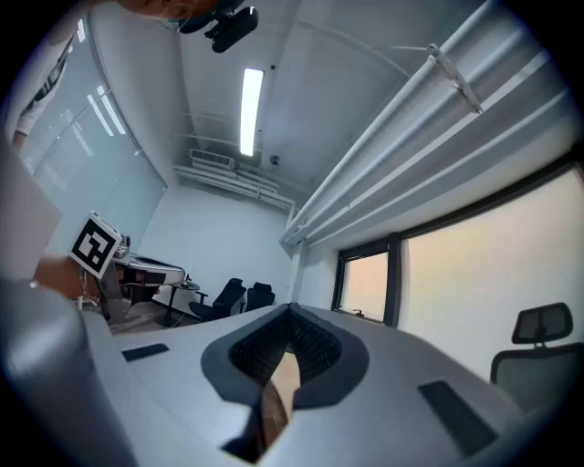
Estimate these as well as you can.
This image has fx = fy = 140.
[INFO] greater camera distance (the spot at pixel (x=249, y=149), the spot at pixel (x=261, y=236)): spot at pixel (x=261, y=236)
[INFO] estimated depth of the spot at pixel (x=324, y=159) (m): 2.15
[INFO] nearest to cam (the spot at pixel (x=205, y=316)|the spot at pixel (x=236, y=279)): spot at pixel (x=205, y=316)
